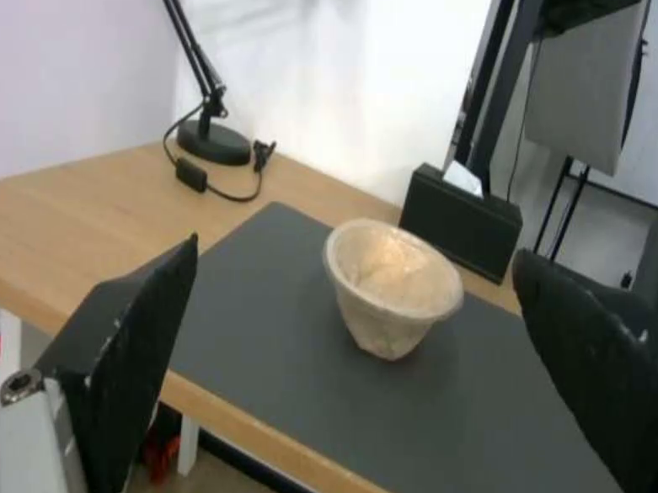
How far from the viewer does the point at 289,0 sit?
35.95 inches

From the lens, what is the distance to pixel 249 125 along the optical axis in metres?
0.995

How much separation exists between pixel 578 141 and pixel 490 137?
44.28 inches

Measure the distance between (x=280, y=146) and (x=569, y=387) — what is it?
91.6 centimetres

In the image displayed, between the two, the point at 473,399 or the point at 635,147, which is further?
the point at 635,147

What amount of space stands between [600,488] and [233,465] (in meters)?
1.088

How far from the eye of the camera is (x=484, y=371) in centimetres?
48.2

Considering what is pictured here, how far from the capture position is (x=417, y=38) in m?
0.858

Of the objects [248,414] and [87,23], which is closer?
[248,414]

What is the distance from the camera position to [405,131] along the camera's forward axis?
0.900 m

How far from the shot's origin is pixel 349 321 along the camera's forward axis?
16.43 inches

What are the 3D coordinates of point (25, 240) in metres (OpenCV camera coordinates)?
(-0.320, -0.005, 0.422)

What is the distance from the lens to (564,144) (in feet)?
6.223

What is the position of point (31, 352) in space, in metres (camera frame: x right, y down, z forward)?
(-0.350, 0.093, 0.467)

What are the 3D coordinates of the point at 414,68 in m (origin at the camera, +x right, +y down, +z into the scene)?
(0.180, -0.280, 0.870)

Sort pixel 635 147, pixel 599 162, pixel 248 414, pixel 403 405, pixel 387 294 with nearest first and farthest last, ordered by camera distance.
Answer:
pixel 248 414
pixel 403 405
pixel 387 294
pixel 599 162
pixel 635 147

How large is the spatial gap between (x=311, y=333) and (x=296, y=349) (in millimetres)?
31

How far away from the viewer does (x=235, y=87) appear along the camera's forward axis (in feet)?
3.236

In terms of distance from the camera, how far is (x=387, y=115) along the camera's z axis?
2.967ft

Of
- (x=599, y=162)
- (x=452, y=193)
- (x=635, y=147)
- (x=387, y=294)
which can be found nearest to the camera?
(x=387, y=294)

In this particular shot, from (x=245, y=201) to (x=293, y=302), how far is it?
0.237 m

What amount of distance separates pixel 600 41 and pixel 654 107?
1015 mm

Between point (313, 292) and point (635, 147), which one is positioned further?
point (635, 147)
